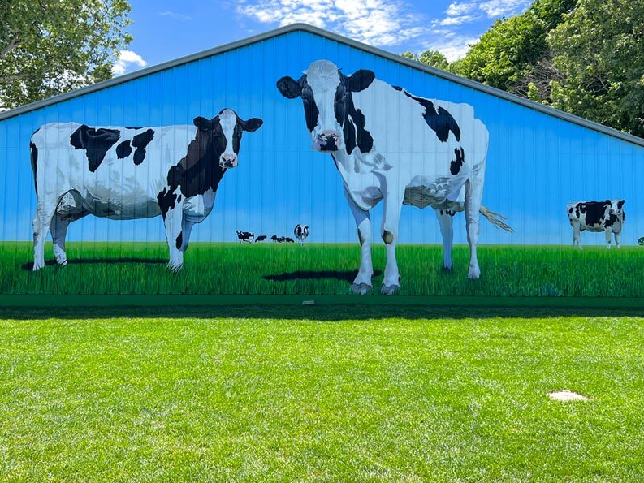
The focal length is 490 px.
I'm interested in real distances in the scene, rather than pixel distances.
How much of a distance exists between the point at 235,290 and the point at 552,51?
23.6m

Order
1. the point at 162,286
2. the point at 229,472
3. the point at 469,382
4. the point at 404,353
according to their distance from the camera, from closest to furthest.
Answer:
1. the point at 229,472
2. the point at 469,382
3. the point at 404,353
4. the point at 162,286

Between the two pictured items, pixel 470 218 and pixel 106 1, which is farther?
pixel 106 1

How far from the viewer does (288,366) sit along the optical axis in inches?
268

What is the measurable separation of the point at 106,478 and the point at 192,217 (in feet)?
31.1

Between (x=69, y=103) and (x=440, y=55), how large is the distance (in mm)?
45999

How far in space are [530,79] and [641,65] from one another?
449 inches

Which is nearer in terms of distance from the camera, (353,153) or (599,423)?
(599,423)

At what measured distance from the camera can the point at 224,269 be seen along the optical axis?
12761mm

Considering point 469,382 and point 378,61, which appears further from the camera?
point 378,61

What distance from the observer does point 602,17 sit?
62.9 ft

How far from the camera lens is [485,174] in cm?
1334

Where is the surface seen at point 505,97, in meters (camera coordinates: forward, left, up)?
(13.36, -4.95, 3.93)

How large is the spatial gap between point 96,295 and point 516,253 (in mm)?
11091

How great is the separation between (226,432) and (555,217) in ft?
38.2

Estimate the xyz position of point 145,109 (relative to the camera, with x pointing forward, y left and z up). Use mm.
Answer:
(12650, 4673, 3490)

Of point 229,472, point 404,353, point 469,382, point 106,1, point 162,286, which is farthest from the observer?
point 106,1

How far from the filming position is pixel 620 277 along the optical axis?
1350 cm

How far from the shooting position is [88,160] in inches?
489

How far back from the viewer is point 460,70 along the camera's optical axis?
3965 centimetres

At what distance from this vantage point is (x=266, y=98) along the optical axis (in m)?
12.9

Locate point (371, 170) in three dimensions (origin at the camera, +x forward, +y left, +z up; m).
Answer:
(12.94, -1.29, 1.87)

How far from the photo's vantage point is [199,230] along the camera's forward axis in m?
12.7
